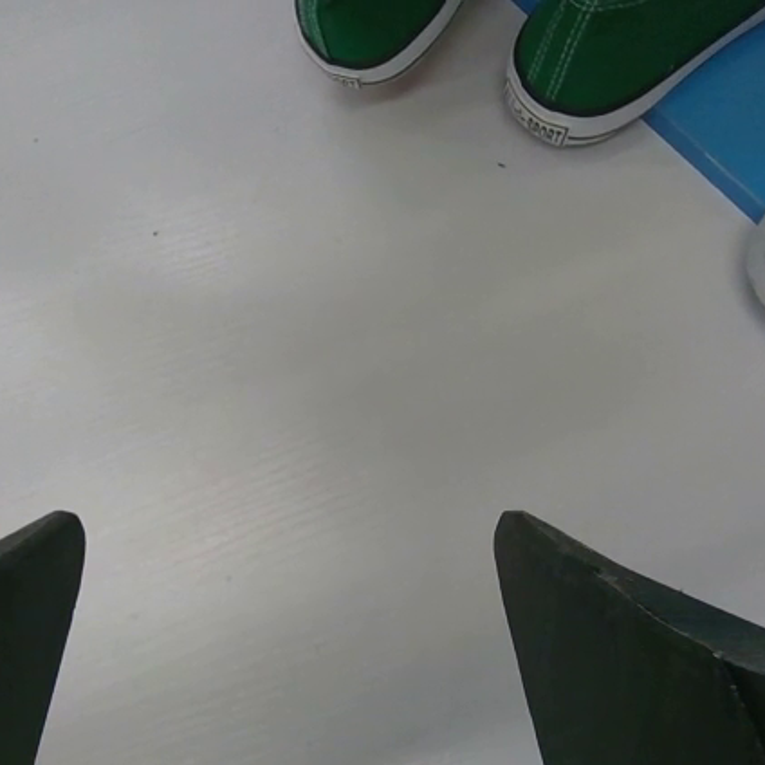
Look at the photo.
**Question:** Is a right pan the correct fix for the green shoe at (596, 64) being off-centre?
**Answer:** Yes

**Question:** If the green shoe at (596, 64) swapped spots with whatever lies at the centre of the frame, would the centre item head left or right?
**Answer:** Right

